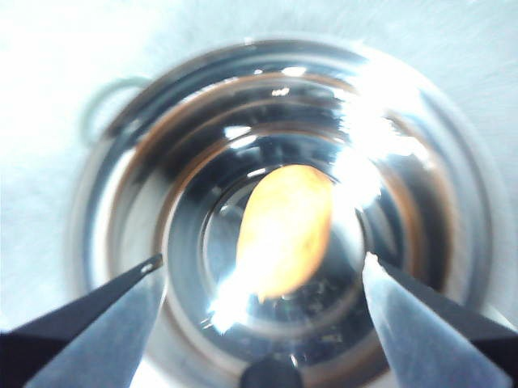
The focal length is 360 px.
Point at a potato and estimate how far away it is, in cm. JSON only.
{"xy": [285, 230], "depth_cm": 22.3}
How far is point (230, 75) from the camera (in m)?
0.23
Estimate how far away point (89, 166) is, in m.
0.23
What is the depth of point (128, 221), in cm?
24.8
